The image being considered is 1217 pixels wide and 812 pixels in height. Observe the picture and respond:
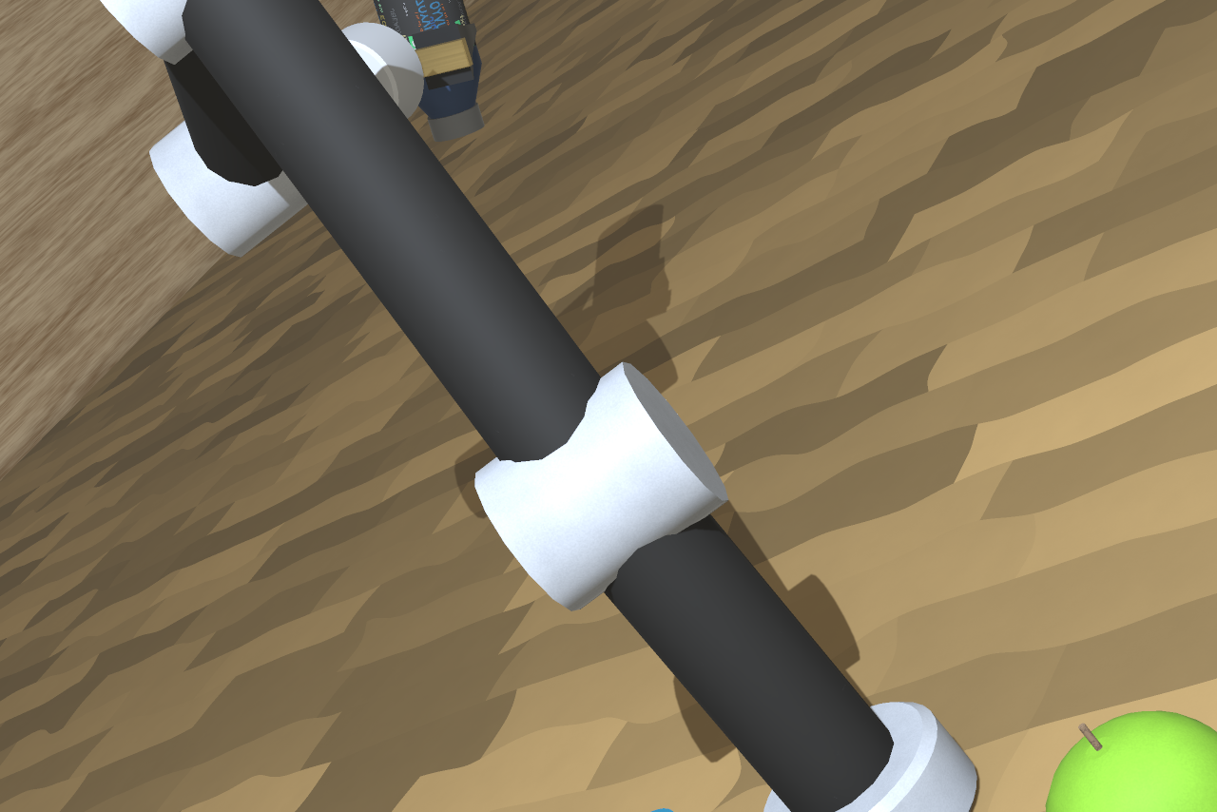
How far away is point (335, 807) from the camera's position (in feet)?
4.303

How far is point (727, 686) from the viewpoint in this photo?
82.0 cm

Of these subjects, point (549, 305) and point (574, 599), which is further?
point (549, 305)

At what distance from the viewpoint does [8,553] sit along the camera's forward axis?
290.6cm

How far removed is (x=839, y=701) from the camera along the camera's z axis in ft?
2.733

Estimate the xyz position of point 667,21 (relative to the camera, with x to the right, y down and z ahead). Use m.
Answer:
(0.077, -0.499, 2.819)

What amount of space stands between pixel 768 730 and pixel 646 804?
0.736 feet

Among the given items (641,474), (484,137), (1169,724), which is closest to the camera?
(1169,724)

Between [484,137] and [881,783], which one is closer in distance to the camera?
[881,783]

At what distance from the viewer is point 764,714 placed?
823 mm

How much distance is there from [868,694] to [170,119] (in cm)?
328.4

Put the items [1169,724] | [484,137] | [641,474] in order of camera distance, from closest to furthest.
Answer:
[1169,724] < [641,474] < [484,137]

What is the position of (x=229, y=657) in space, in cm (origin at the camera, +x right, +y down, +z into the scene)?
(-30.4, 20.2, 174.5)

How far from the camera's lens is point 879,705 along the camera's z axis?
2.897ft

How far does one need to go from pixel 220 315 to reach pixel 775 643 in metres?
2.681

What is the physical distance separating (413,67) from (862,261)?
46.1 cm

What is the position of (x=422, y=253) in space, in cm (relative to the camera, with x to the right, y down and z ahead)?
(-6.8, -5.6, 79.5)

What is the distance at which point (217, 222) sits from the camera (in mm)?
984

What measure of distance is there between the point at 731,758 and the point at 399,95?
0.370 m

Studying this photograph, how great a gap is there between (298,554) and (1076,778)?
48.86 inches

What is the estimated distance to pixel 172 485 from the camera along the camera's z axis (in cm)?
251.3

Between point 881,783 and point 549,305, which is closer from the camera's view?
point 881,783

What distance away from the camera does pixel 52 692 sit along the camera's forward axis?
2065mm
